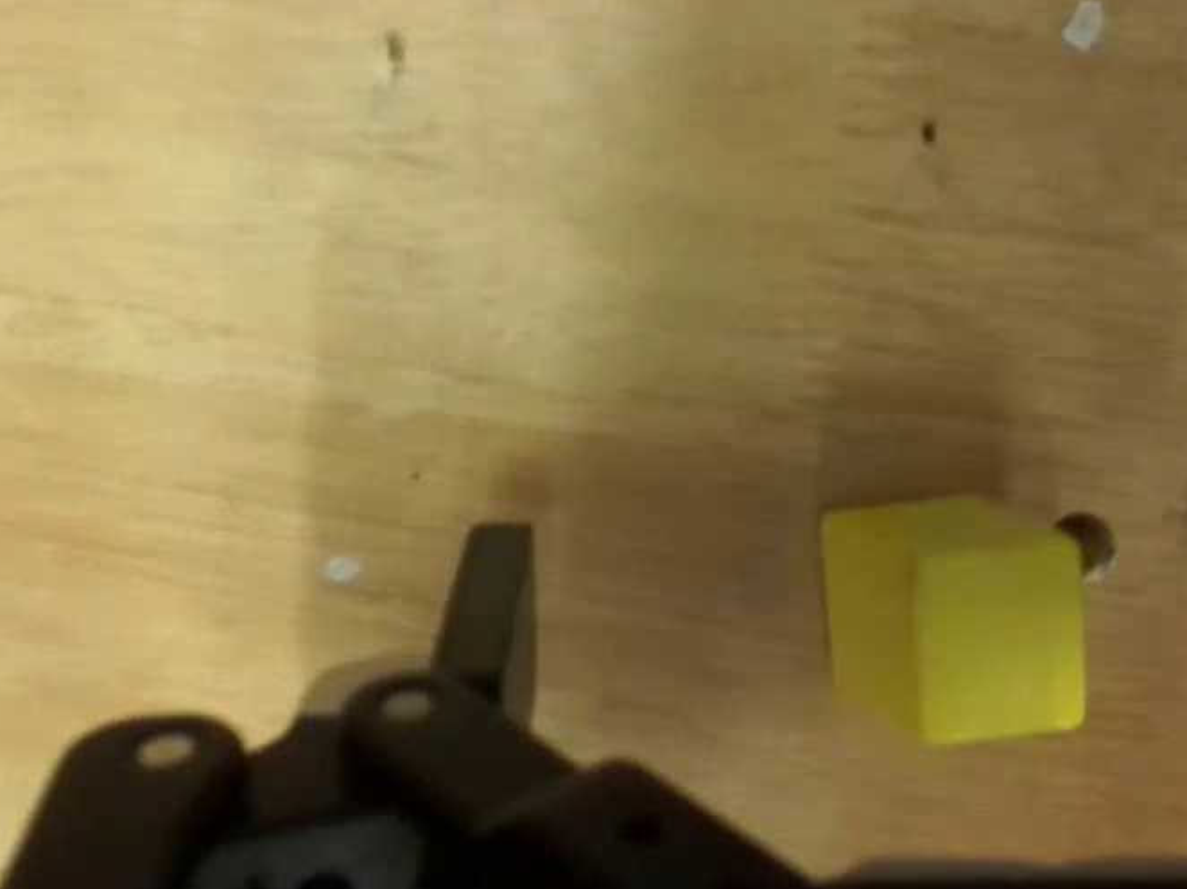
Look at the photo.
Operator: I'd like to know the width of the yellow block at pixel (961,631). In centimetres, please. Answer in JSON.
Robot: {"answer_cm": 3.4}
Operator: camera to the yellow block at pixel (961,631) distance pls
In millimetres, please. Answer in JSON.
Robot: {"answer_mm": 163}
